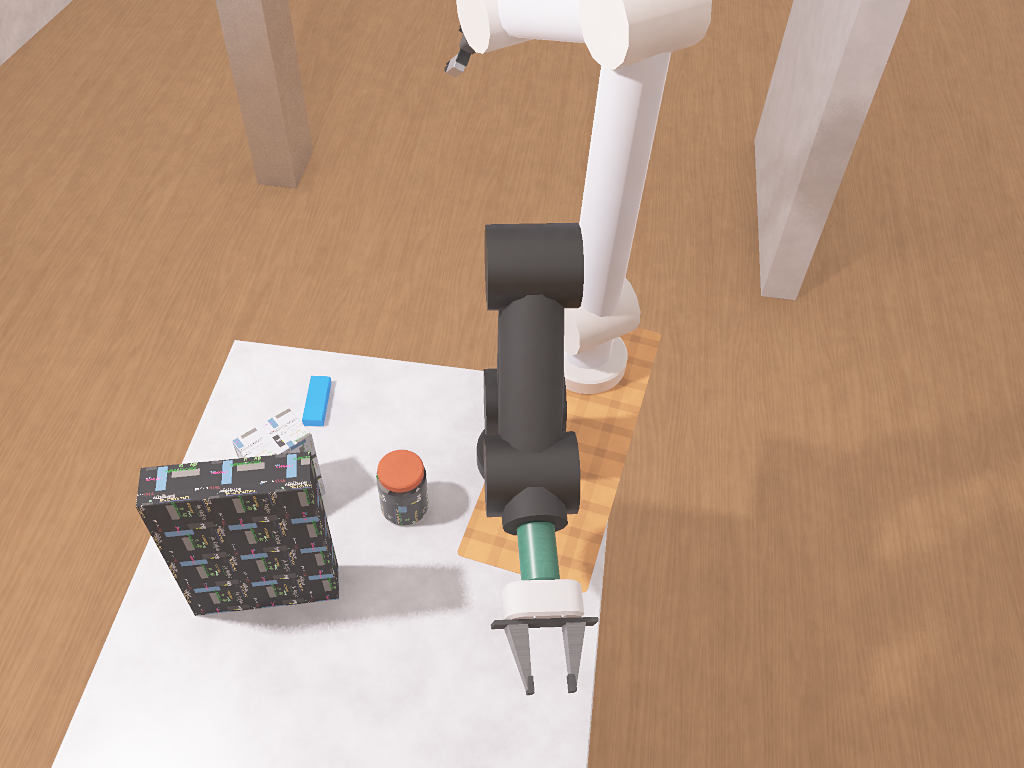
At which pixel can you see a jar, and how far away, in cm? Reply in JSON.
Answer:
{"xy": [402, 487], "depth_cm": 134.5}

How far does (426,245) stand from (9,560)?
1533mm

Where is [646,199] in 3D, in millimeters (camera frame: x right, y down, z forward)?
(473, -648, 3295)

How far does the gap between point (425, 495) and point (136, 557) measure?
130.1cm

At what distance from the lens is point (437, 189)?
3296 mm

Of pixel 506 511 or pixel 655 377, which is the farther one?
pixel 655 377

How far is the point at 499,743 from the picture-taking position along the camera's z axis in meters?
1.229

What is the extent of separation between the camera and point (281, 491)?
1.114 m

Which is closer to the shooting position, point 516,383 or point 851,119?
point 516,383

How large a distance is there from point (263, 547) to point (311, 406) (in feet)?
1.231

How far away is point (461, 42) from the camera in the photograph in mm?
1537

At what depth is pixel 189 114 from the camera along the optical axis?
11.557 ft

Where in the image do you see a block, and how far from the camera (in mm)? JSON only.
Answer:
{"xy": [316, 401], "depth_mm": 1546}

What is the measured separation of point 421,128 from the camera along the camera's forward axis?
3.511 meters

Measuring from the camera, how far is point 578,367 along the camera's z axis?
5.206ft

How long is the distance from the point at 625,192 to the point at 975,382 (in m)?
1.989

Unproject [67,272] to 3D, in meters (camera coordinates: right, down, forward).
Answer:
(-1.417, -0.355, 2.990)

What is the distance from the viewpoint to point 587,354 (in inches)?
61.29

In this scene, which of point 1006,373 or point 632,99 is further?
point 1006,373
